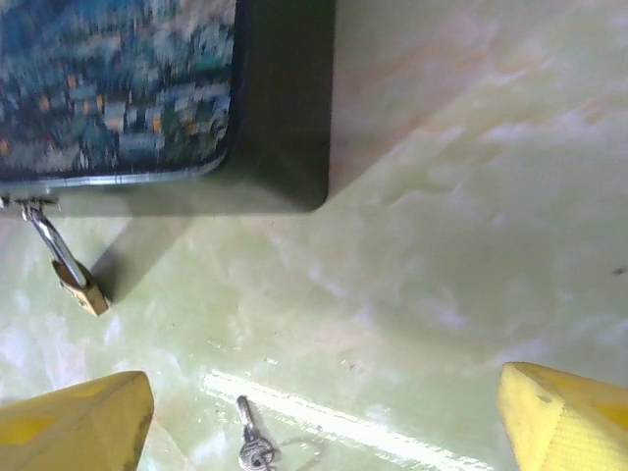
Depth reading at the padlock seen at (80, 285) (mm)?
196

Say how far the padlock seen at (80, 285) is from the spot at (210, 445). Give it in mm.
106

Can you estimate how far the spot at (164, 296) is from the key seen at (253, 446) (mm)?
90

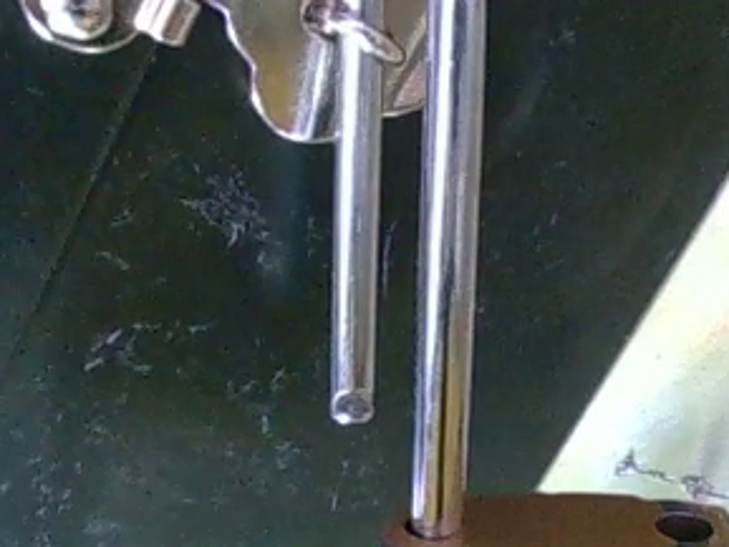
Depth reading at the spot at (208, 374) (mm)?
115

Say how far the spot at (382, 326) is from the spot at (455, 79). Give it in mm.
41

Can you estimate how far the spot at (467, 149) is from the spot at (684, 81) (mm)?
48

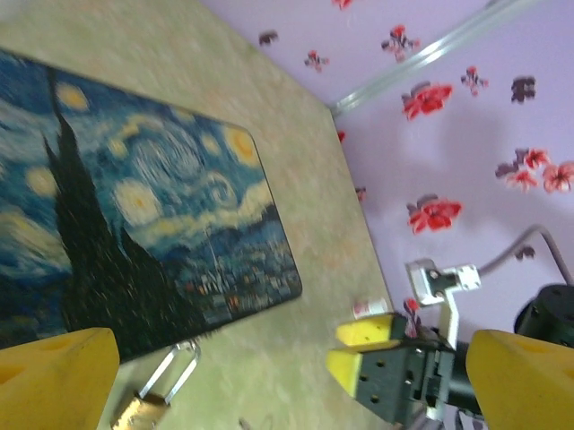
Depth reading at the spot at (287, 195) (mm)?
560

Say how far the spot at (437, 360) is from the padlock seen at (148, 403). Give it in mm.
217

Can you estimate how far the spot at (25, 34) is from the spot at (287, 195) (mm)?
366

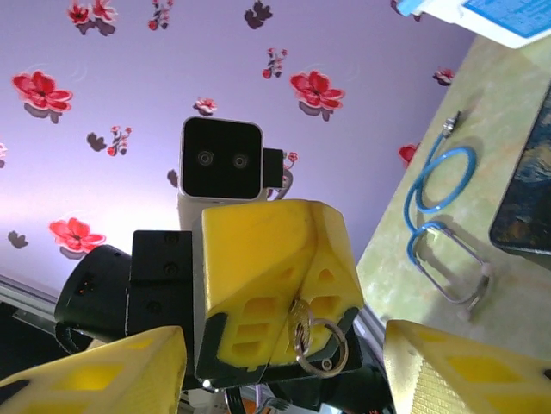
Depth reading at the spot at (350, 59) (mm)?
697

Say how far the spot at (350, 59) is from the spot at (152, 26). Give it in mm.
411

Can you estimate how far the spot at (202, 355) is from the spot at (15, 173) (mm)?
813

